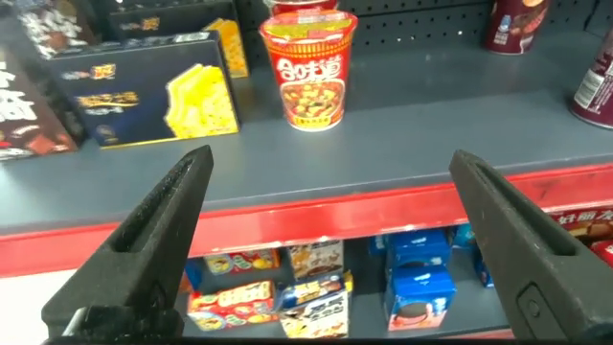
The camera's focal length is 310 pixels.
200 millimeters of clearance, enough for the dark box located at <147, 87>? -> yep
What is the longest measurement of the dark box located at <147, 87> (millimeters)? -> 158 millimeters
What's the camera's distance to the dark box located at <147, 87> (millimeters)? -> 305 millimeters
